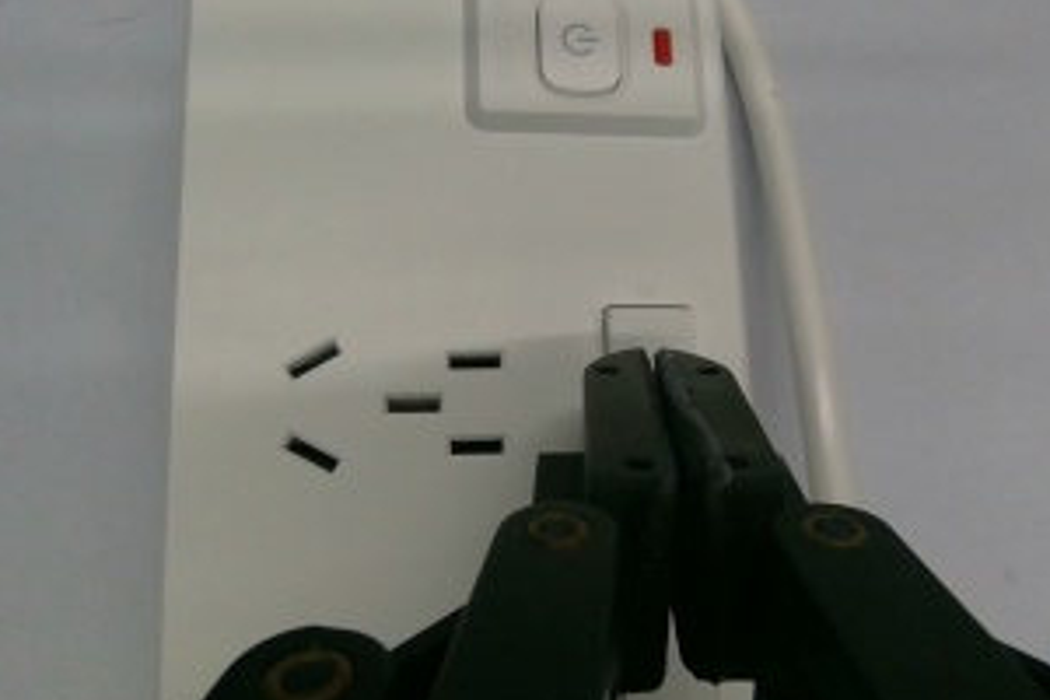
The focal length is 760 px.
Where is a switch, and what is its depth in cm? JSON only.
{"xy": [579, 26], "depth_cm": 12.2}
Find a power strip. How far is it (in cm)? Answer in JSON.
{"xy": [460, 225], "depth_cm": 11.6}
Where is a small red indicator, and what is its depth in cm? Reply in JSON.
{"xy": [663, 50], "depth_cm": 12.4}
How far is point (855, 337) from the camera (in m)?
0.149
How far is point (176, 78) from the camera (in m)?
0.138
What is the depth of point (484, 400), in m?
0.113
